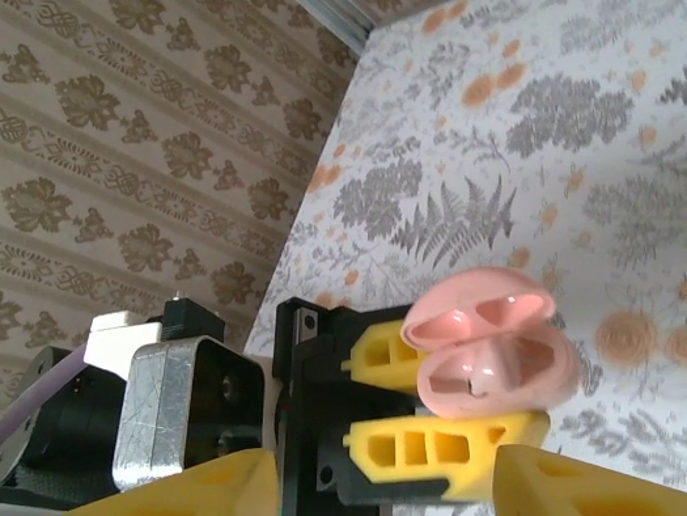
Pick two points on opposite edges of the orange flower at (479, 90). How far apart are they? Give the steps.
True span ≈ 3.9 cm
Edge pixels: (465, 105), (492, 78)
Apparent span = √((492 − 465)² + (105 − 78)²) = 38 px
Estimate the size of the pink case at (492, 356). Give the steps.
True span ≈ 4.3 cm
Edge pixels: (467, 271), (508, 411)
Apparent span = √((508 − 467)² + (411 − 271)²) = 146 px
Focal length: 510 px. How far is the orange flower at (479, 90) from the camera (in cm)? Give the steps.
Distance from the camera = focal length × true span / apparent span = 510 × 3.9 / 38 = 52.3 cm
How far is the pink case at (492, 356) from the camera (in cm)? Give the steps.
Distance from the camera = focal length × true span / apparent span = 510 × 4.3 / 146 = 15.0 cm
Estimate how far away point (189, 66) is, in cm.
70.1
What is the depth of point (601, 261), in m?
0.387
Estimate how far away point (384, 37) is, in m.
0.760
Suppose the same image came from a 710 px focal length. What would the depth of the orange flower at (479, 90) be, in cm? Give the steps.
Distance from the camera = focal length × true span / apparent span = 710 × 3.9 / 38 = 72.9 cm
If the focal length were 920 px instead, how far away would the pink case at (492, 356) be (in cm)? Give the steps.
Distance from the camera = focal length × true span / apparent span = 920 × 4.3 / 146 = 27.1 cm
